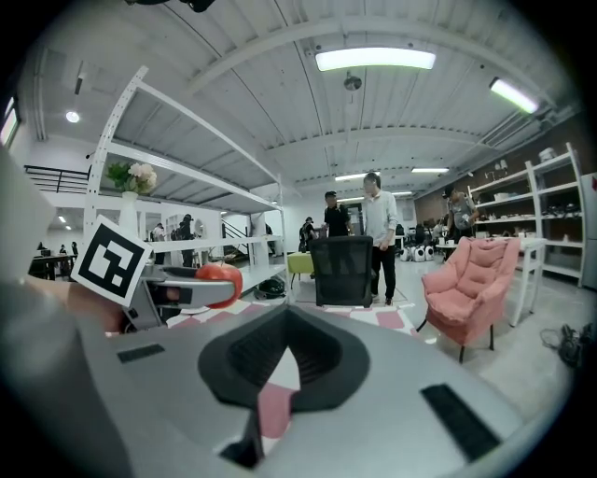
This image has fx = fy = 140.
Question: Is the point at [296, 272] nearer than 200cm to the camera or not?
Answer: No.

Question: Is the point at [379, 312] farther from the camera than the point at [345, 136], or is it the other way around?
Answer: the point at [345, 136]

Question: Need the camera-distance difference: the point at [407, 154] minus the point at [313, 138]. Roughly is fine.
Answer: I'd say 35cm.

